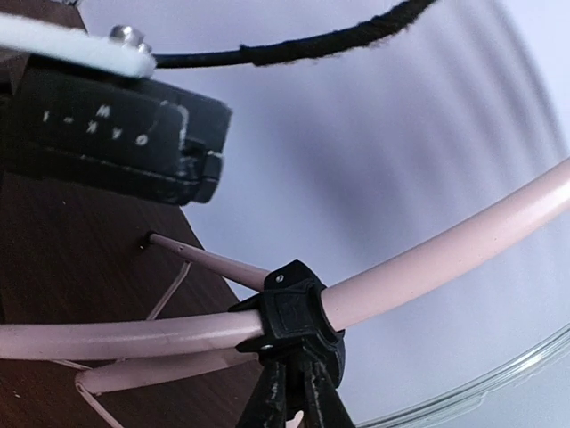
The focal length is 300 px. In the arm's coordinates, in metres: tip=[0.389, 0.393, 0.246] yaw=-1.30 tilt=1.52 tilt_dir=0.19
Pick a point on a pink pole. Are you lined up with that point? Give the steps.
Pink pole: at (464, 247)
Where the gripper would land if lowered straight down: (294, 374)
Offset right in the image ≈ 0.003 m
Offset up in the image ≈ 0.023 m
Image right, in the arm's axes = (cos(yaw), sin(yaw)) = (cos(-1.30), sin(-1.30)) = (0.267, -0.964)
Image up, in the arm's axes = (-sin(yaw), cos(yaw)) = (0.964, 0.267)
Move = offset right × image right + offset up × image up = 0.003 × (0.267, -0.964) + 0.023 × (0.964, 0.267) = (0.023, 0.003) m
Goal = tip + move = (0.389, 0.393) + (0.023, 0.003) = (0.412, 0.396) m
Distance to move = √(0.023² + 0.003²) = 0.023 m
Lined up (within 0.02 m)? 0.023 ≥ 0.02, so no
